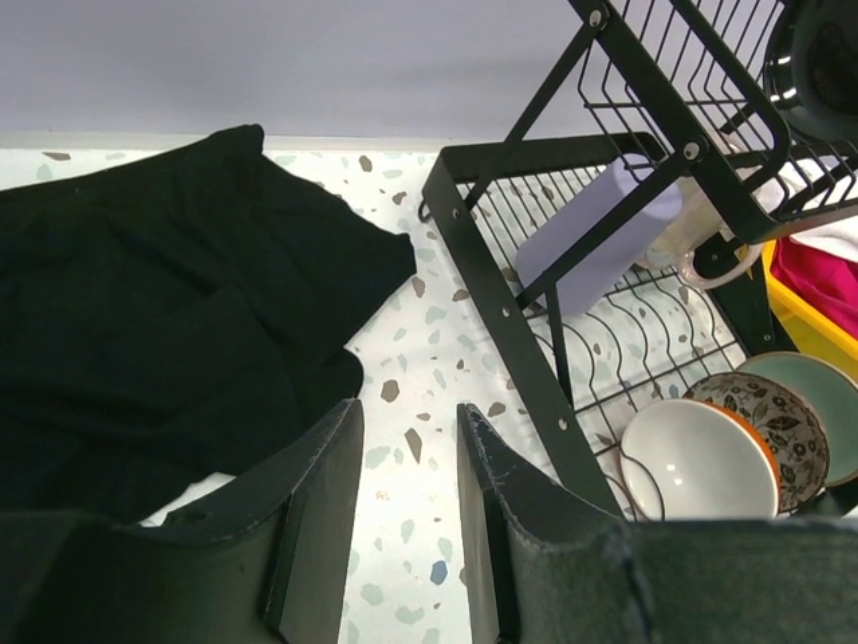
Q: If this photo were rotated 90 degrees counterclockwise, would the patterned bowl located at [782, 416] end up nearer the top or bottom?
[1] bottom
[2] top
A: 2
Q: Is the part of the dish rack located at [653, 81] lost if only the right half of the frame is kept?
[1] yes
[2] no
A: 2
